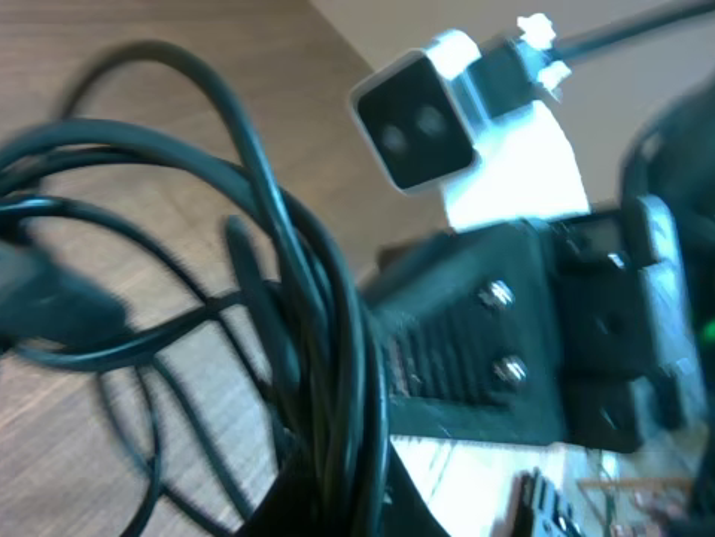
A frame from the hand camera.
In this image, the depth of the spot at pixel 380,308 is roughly 12.2 cm.
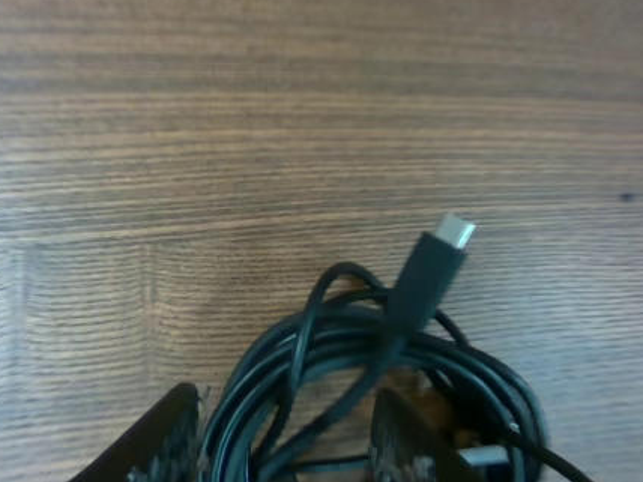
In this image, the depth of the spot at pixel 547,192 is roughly 18.9 cm.
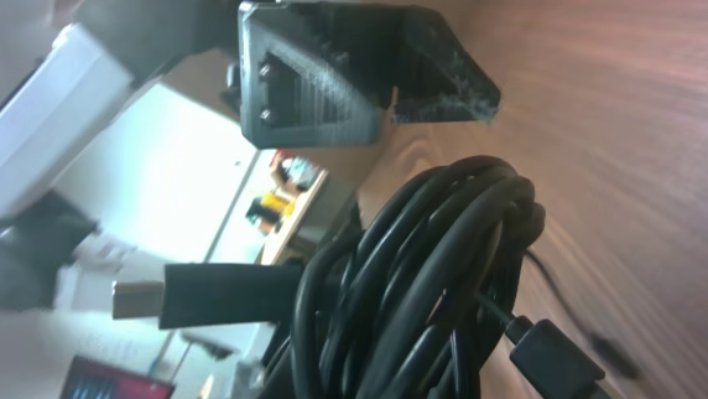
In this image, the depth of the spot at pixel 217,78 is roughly 80.5 cm.
